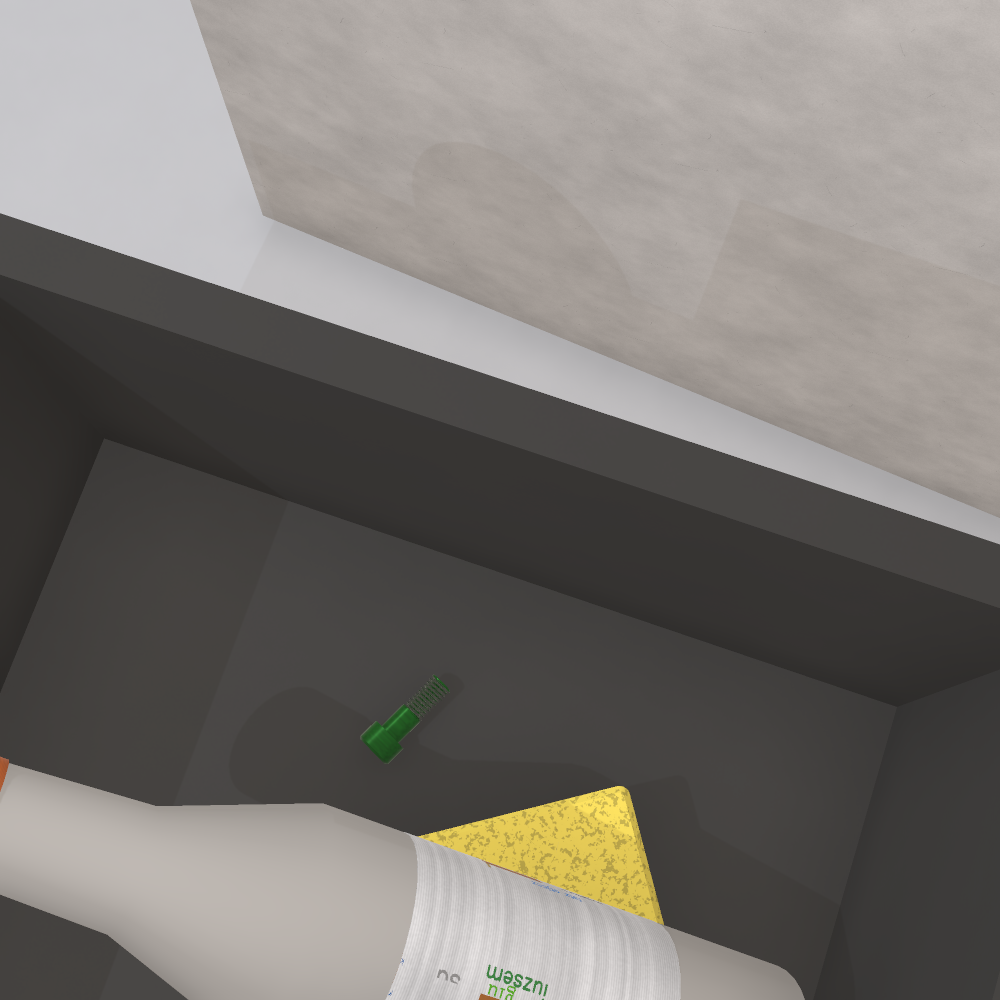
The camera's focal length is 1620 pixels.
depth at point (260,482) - 51.6 cm
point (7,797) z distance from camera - 37.2 cm
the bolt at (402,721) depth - 50.6 cm
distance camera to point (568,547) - 45.1 cm
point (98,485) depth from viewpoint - 53.2 cm
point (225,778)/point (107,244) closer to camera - Point (225,778)
